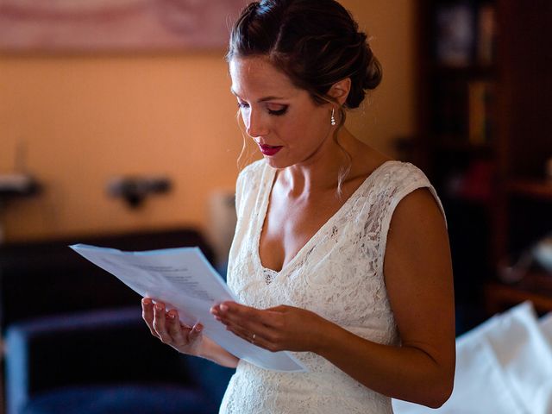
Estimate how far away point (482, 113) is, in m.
3.635
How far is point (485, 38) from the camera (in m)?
3.555
